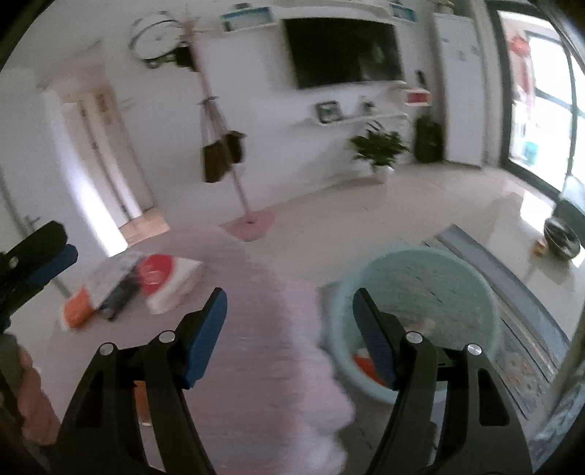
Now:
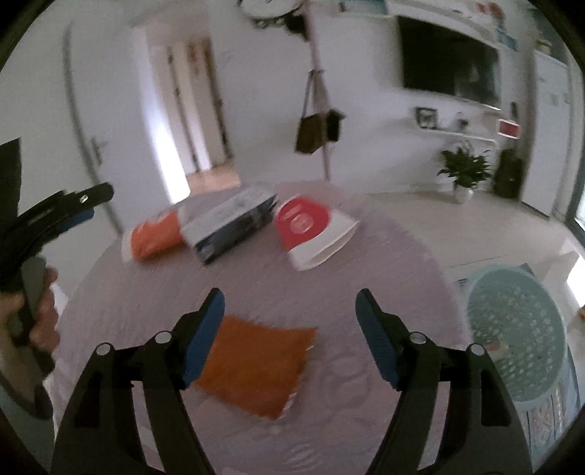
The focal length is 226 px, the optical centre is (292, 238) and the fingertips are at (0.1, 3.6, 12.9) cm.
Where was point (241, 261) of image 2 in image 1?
[134, 312]
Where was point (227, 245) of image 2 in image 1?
[120, 304]
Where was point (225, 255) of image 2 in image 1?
[122, 310]
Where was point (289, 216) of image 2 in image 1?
[144, 274]
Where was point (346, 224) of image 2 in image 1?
[190, 267]
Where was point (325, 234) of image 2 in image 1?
[170, 282]
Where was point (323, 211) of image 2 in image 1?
[168, 262]
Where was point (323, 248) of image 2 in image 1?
[171, 293]
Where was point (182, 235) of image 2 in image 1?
[91, 302]
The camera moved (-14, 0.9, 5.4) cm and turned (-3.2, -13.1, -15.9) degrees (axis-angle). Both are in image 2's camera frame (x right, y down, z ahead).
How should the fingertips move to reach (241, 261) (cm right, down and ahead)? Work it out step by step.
In image 1: (134, 312)
Lens distortion: too large to triangulate
Depth ≈ 26.5 cm
Right of the camera ≈ -6.1 cm
Down from the camera ≈ 2.8 cm
From the fingertips = (right, down, depth) - fingertips = (-6.1, 2.8, 26.5) - (0.1, 3.6, 12.9) = (-6.2, -0.8, 13.6) cm
Would the fingertips close on that exact spot? no
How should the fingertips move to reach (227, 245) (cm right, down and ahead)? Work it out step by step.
In image 1: (120, 304)
Lens distortion: too large to triangulate
Depth ≈ 27.6 cm
Right of the camera ≈ -8.2 cm
Down from the camera ≈ 1.0 cm
From the fingertips = (right, down, depth) - fingertips = (-8.2, 1.0, 27.6) - (0.1, 3.6, 12.9) = (-8.3, -2.6, 14.7) cm
Would the fingertips close on that exact spot? no
